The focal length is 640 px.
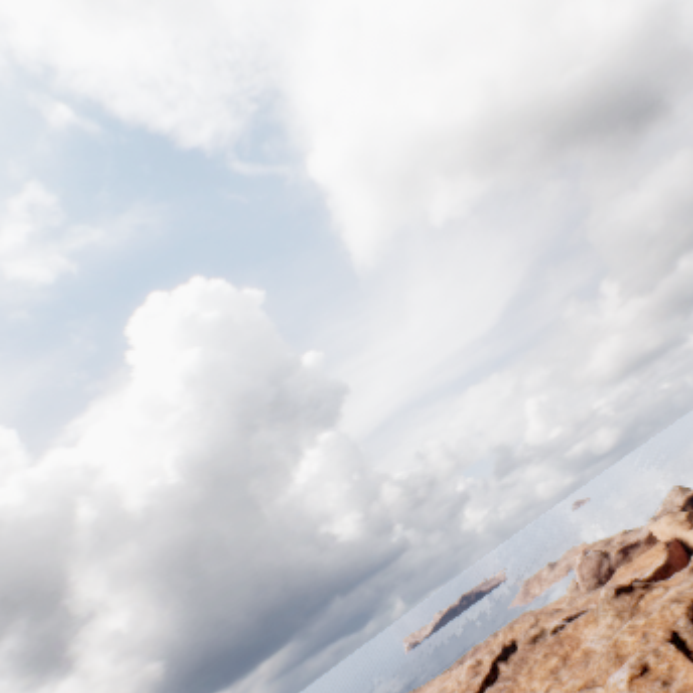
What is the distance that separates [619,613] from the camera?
56.1 meters

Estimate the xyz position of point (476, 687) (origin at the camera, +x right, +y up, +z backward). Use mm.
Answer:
(15244, -39979, -69062)

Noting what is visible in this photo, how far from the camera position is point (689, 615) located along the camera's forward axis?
4004cm

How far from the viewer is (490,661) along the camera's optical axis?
73.4 metres

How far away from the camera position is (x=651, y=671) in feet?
120

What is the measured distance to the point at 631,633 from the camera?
1661 inches

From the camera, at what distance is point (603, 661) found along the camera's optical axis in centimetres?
4452

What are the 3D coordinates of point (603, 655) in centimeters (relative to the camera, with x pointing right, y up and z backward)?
(2003, -2421, -4520)

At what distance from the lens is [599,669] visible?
4435cm

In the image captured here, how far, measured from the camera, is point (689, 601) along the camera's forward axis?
41.5 m

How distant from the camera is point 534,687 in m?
52.0

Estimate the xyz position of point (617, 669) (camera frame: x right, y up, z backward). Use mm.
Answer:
(19074, -22849, -40578)
